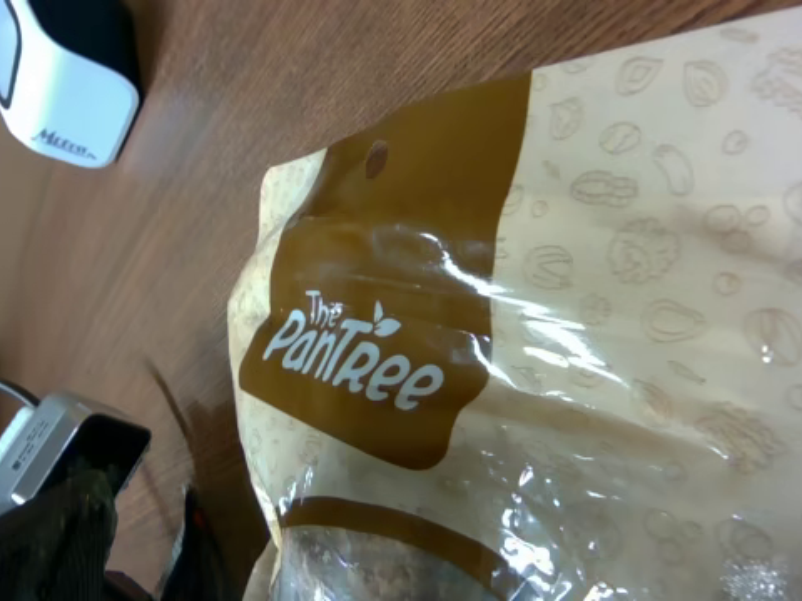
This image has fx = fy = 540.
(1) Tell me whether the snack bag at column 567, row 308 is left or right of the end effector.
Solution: right
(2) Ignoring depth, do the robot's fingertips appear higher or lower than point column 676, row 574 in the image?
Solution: higher
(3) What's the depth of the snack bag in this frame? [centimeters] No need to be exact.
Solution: 8 centimeters
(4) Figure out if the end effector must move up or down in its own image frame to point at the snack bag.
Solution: up
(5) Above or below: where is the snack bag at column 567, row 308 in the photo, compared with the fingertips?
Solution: above
